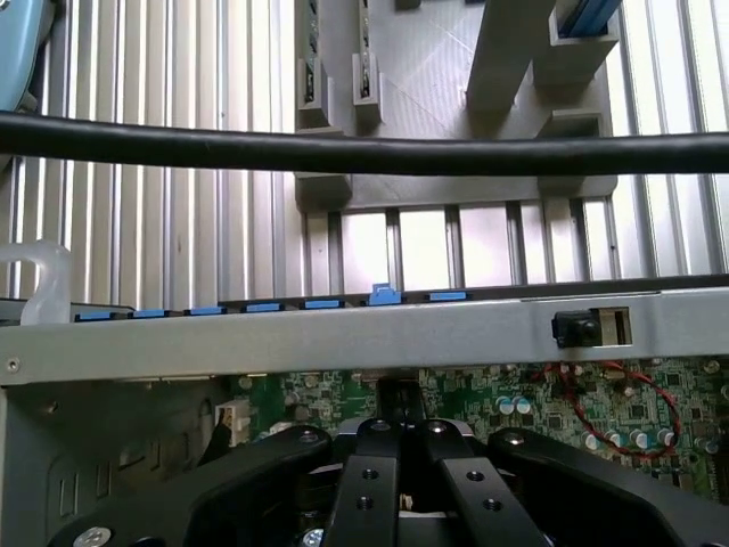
- How much distance lies between the point at (223, 415) and the grey case wall at pixel (343, 335), point to point? Roughly is fine. Spell it out.
- one hundred sixty-three millimetres
- How much distance lies between the point at (136, 438) and the point at (212, 417), point to point? Roughly is fine. Spell it out.
- seventy-seven millimetres
- How much distance lies between the point at (630, 50) and the point at (565, 455), point to point? Roughly is fine. Spell it out.
- three hundred eight millimetres
- How much distance lies between the point at (597, 223) and the point at (168, 366), point to point? Roughly is fine. Spell it out.
- two hundred sixty-eight millimetres
- Of the two, the grey case wall at pixel (343, 335) and the point at (597, 223), which is closest to the camera?
- the grey case wall at pixel (343, 335)
- Which is further into the scene, the point at (168, 366) or the point at (136, 438)?
- the point at (136, 438)
- What distance is the point at (212, 417) from the camera at? Roughly is fine. Spell it out.
- two hundred seventy-four millimetres
